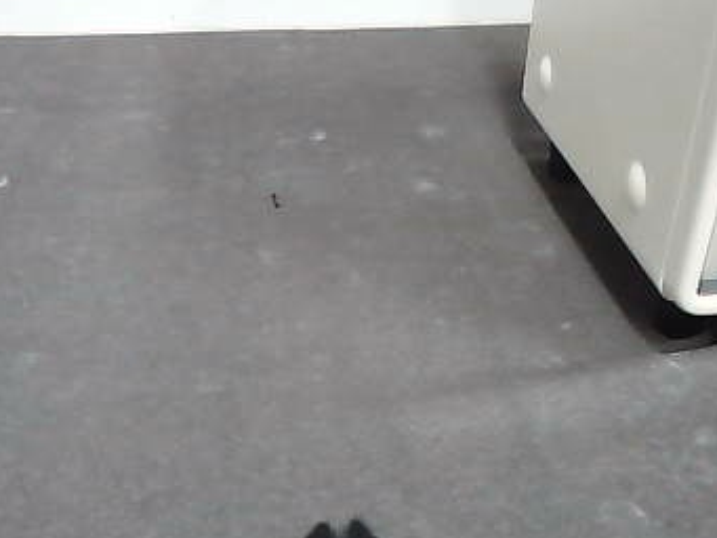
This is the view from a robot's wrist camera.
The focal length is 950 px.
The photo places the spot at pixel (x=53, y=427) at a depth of 32.6 cm.
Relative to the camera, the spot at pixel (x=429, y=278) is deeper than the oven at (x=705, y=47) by 10.5 cm.
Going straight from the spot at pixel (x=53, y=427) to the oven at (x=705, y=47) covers 24.9 cm.
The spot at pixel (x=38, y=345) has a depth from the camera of 36.7 cm.
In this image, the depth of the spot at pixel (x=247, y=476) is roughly 30.6 cm.
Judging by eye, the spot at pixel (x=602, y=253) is 43.5 cm from the camera.
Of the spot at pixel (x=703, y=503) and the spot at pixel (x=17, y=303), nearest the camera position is the spot at pixel (x=703, y=503).
